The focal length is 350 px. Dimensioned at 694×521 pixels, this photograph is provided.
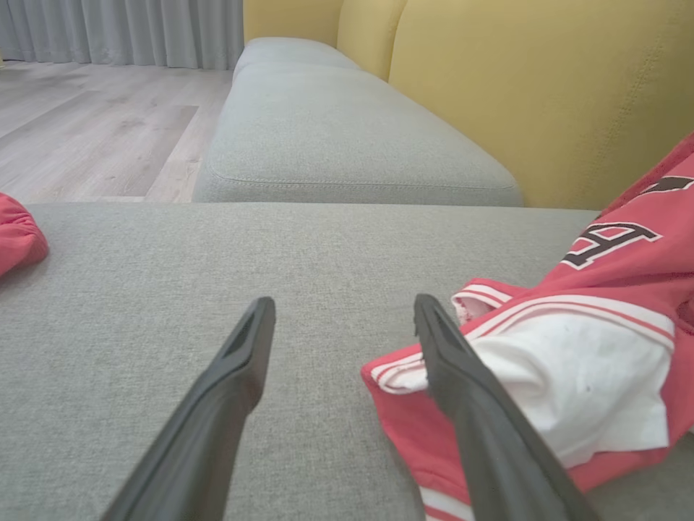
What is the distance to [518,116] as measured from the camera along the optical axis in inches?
27.95

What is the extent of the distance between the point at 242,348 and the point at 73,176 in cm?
149.2

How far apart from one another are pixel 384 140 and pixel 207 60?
130.27 inches

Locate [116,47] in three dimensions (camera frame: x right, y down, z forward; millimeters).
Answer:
(-1976, -1832, 2995)

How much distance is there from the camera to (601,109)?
542 mm

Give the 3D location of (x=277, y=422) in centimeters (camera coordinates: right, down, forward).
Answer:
(-3.4, 7.9, 16.7)

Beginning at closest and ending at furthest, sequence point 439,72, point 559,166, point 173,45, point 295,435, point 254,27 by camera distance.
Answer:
point 295,435, point 559,166, point 439,72, point 254,27, point 173,45

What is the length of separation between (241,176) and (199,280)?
31.0cm

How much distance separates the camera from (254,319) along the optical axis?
3.64 inches

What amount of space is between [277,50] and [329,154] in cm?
144.5

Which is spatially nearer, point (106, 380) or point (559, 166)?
point (106, 380)

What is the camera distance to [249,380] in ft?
0.256

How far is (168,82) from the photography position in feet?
8.596

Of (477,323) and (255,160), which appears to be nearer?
(477,323)

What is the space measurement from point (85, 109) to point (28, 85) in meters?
0.798

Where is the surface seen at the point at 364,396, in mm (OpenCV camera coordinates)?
(9, 71, 183)

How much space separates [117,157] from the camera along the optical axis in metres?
1.375

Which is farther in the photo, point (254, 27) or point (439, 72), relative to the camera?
point (254, 27)

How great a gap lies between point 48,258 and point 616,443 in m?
0.367

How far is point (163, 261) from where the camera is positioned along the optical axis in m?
0.265

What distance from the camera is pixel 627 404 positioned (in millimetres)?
143

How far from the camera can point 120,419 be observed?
0.160 meters

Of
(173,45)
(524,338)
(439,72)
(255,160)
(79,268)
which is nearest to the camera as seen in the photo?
(524,338)
